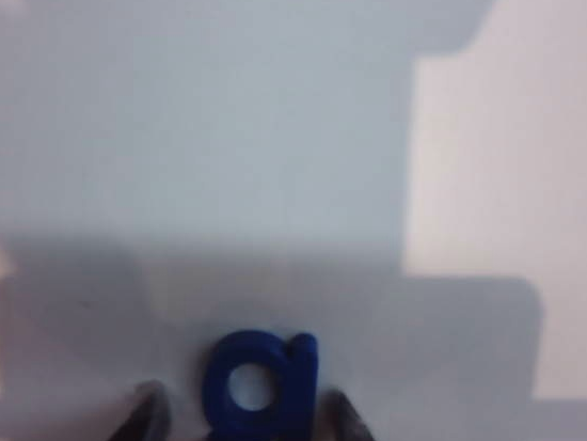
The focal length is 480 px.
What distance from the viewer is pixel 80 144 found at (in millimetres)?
91

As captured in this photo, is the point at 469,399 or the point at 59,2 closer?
the point at 59,2

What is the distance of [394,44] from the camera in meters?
0.09

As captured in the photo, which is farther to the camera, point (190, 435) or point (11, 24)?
point (190, 435)

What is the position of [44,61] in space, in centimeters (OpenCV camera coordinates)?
(-4.5, -2.8, 8.7)

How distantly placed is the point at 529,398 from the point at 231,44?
0.10 m

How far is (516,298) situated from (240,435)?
0.207 ft

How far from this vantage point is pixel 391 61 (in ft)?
0.29

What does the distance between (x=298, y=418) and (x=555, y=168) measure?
7.1 centimetres

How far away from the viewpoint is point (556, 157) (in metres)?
0.09

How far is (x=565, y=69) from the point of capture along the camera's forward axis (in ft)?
0.29

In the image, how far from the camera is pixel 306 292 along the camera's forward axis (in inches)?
3.89

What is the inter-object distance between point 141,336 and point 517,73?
0.292ft

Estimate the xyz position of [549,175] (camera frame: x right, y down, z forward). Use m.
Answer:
(0.049, -0.009, 0.093)

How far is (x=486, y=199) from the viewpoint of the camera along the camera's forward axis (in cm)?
9.4

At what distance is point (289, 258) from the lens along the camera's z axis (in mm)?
97

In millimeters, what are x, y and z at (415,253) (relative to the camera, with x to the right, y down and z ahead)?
(24, 7, 97)

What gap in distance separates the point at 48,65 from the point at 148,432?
0.220 ft

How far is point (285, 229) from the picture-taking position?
95mm

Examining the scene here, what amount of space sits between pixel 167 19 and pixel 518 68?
0.06m
